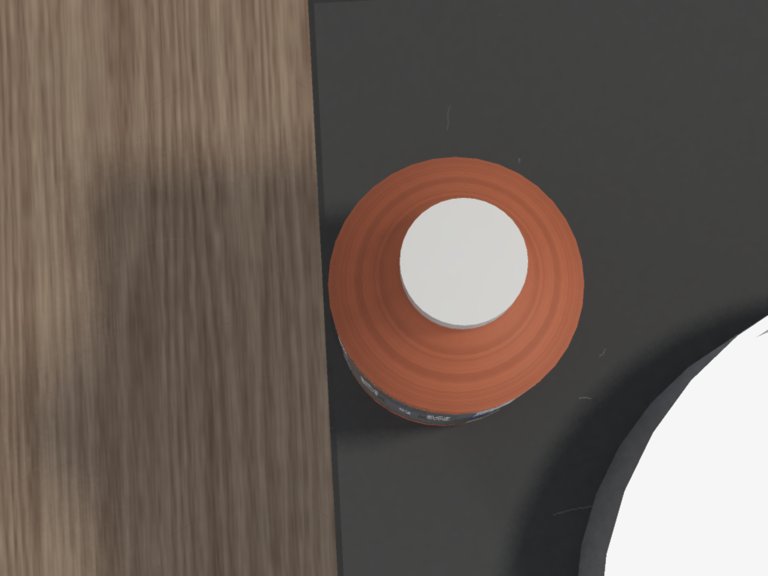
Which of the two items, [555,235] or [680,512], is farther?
[680,512]

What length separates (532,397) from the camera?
2.410 feet

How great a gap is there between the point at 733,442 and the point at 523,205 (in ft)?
0.58

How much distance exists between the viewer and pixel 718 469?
0.73 m

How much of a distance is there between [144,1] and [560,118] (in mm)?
818

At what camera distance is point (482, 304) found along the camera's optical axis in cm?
53.9

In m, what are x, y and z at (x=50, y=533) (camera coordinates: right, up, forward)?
(-0.215, -0.159, 1.490)

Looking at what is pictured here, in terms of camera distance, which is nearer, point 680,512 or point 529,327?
point 529,327

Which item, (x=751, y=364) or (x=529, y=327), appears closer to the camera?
(x=529, y=327)

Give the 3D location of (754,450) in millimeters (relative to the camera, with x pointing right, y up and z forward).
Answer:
(117, -51, 728)

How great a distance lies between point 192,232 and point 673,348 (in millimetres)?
803

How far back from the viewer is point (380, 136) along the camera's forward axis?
2.434 feet

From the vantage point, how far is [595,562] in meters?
0.65

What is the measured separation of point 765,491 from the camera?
727mm

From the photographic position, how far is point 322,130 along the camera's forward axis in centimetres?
74.2

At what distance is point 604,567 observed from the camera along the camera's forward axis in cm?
62.0

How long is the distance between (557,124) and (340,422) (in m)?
0.12

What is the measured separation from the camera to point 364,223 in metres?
0.59

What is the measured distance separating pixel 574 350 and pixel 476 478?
0.05 m

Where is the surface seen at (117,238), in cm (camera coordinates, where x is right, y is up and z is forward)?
(-17.4, 3.3, 150.6)

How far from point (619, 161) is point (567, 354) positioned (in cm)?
6.4
